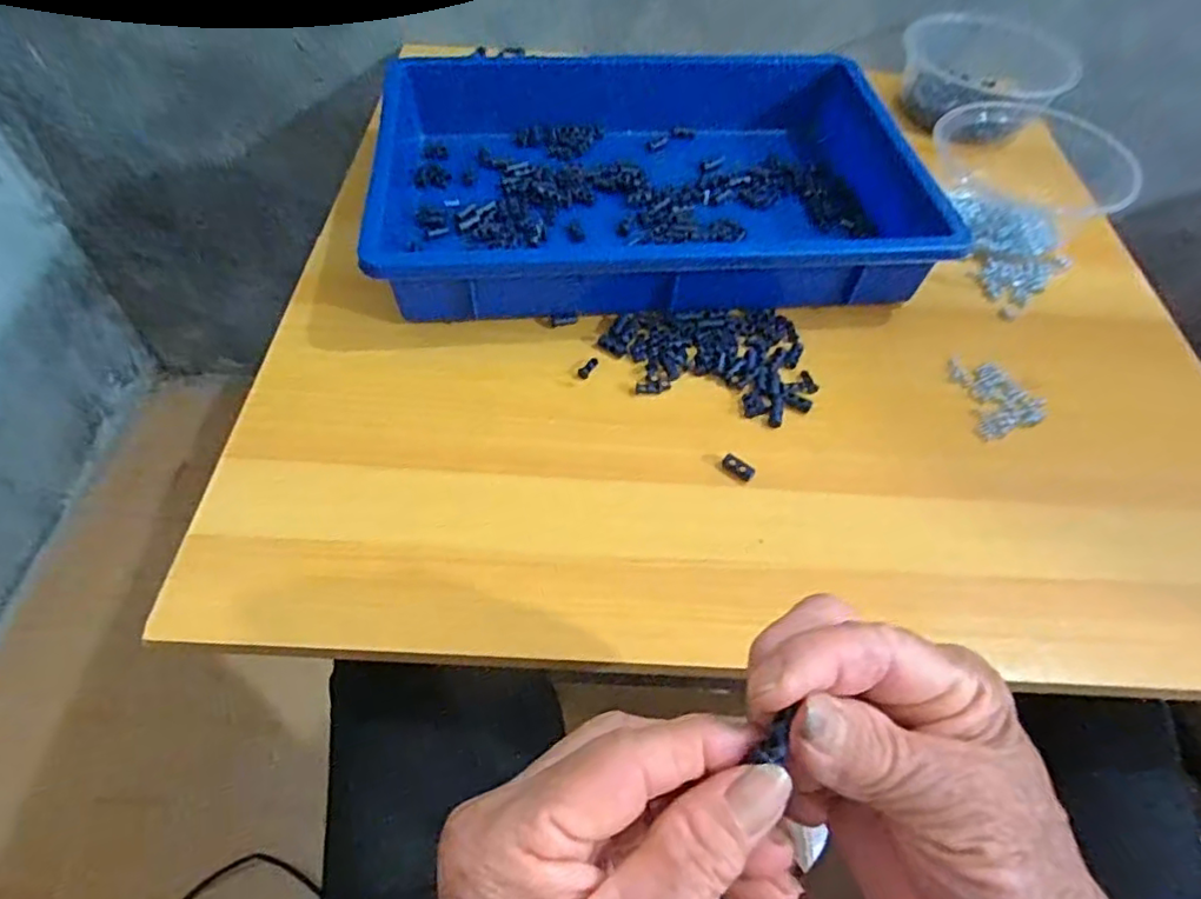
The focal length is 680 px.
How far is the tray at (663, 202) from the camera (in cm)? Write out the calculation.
Endpoints: (358, 244), (964, 221)
Physical size ≈ 44.4 cm
Size in the image = √((964 − 358)² + (244 − 221)²) = 606 px
Distance = focal length × physical size / size in the image = 680 × 44.4 / 606 = 49.8 cm
